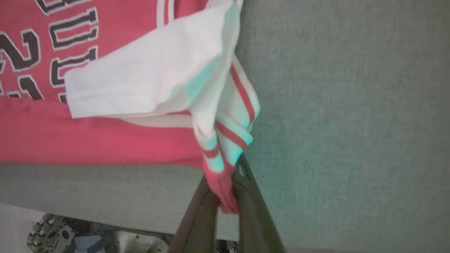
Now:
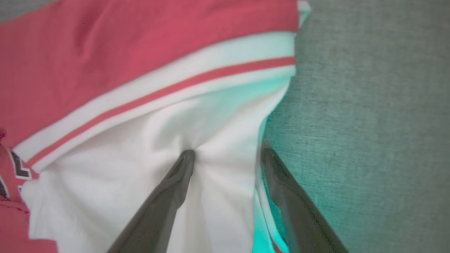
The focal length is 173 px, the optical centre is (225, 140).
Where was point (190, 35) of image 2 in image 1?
out of view
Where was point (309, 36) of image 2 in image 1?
out of view
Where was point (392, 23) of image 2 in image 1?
out of view
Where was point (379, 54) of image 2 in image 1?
out of view
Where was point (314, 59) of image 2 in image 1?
out of view
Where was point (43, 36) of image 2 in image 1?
out of view
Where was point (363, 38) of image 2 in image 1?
out of view
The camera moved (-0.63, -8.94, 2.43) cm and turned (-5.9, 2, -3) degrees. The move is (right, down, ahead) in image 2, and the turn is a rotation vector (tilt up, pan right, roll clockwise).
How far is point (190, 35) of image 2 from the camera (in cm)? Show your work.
In image 1: out of view, so can't triangulate
Estimated depth ≈ 7.8 cm
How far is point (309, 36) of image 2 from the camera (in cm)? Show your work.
In image 1: out of view, so can't triangulate
Estimated depth ≈ 8.3 cm
